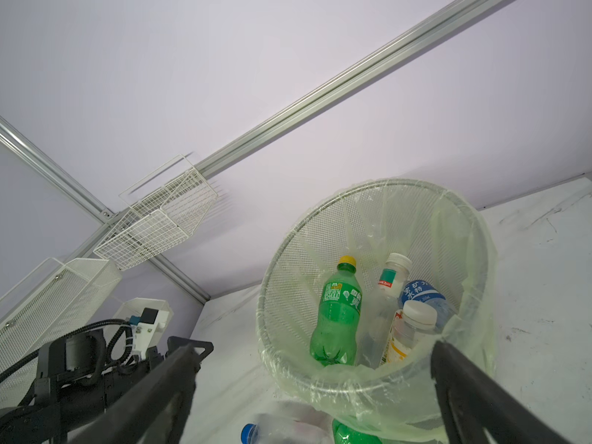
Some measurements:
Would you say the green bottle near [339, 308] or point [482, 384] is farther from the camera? The green bottle near [339, 308].
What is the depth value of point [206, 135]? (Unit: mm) 585mm.
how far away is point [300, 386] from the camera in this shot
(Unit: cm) 22cm.
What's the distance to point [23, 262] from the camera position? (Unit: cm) 63cm.
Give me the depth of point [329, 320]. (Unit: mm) 347mm.
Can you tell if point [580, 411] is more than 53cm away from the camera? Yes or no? No.
